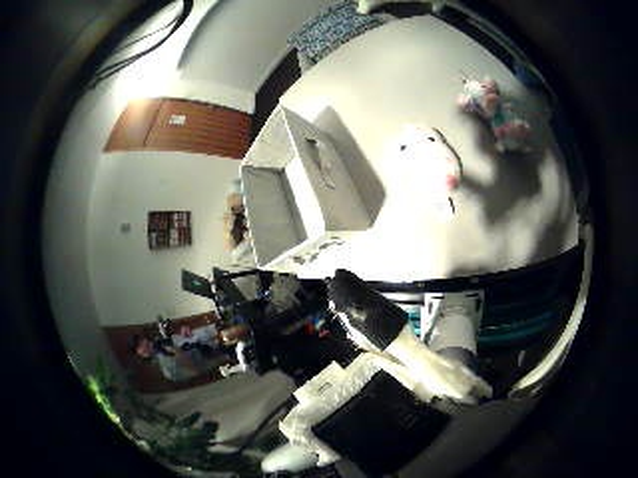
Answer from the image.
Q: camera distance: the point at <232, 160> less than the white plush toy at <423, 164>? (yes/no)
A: No.
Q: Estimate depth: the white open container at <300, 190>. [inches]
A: 17.9 inches.
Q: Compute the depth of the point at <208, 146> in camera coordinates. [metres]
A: 2.055 metres.
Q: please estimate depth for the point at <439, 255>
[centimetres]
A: 22.3 centimetres.
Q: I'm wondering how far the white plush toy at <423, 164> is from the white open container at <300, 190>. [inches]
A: 13.9 inches.
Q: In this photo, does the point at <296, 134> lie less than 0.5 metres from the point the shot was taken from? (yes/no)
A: Yes.
